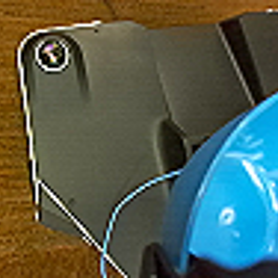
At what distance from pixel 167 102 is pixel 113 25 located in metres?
0.168

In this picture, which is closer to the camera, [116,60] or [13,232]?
[116,60]

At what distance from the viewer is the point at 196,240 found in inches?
6.84

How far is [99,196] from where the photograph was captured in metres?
0.394

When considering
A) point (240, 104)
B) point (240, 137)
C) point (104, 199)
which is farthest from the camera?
point (240, 104)

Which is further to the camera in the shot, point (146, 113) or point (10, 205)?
point (10, 205)

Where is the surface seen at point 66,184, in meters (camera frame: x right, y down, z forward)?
(-0.106, 0.067, 0.385)

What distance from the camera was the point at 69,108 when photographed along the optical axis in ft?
1.370

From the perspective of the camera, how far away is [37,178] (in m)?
0.377

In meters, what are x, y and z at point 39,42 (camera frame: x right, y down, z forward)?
(-0.161, -0.157, 0.424)

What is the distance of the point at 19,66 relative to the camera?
0.410 metres

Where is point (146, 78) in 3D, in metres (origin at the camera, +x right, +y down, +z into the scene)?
(0.012, -0.106, 0.469)

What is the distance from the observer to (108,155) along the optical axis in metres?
0.412

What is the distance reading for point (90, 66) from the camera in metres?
0.445

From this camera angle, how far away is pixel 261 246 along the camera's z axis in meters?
0.191

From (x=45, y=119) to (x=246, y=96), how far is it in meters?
0.385

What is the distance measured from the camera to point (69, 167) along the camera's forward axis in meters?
0.394

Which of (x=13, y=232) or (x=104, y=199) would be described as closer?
(x=104, y=199)

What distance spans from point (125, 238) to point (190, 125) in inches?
8.63

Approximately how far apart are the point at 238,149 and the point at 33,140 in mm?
309

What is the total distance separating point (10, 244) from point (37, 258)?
77 millimetres

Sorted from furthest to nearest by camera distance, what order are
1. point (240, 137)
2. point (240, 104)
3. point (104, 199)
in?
point (240, 104) → point (104, 199) → point (240, 137)

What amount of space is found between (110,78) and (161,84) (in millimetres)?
91
